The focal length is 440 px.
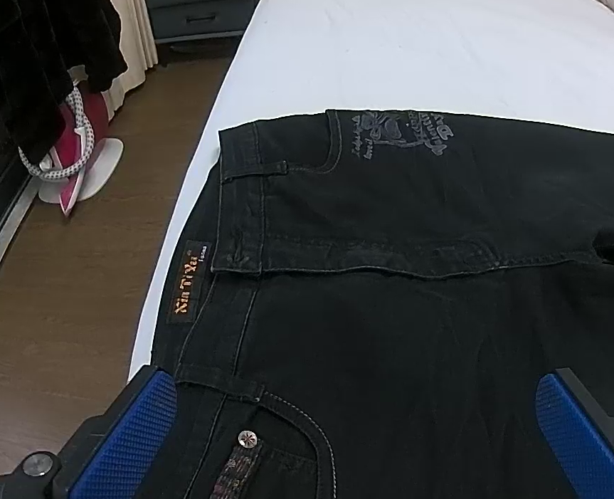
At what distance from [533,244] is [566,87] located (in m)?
0.395

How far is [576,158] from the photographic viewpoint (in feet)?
1.325

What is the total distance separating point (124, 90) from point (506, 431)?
6.147ft

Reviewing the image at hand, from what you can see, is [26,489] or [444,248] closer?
[26,489]

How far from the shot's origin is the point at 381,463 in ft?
0.760

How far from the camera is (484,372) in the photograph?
26.5 cm

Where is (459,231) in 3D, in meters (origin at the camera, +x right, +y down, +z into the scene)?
(0.124, -0.015, 0.346)

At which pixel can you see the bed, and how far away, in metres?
[440, 37], 0.671 metres

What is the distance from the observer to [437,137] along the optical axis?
425 mm

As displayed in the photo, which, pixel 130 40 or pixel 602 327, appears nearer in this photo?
pixel 602 327

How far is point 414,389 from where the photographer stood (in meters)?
0.260

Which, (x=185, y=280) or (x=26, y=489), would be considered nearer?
(x=26, y=489)

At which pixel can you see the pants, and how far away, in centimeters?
[440, 357], 27.4 centimeters

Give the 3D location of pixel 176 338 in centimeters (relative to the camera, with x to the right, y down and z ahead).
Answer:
(-9.2, 6.1, 29.3)

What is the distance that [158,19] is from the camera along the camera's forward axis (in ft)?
5.521

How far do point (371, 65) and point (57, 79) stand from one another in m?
0.957

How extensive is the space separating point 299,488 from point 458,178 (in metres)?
0.300

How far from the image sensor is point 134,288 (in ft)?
3.788

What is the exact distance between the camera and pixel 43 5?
88.1 cm
